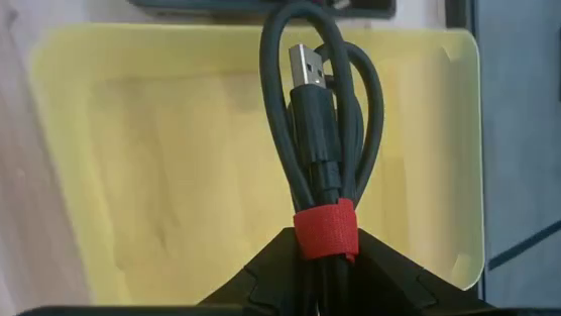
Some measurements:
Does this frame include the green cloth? nope
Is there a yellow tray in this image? yep
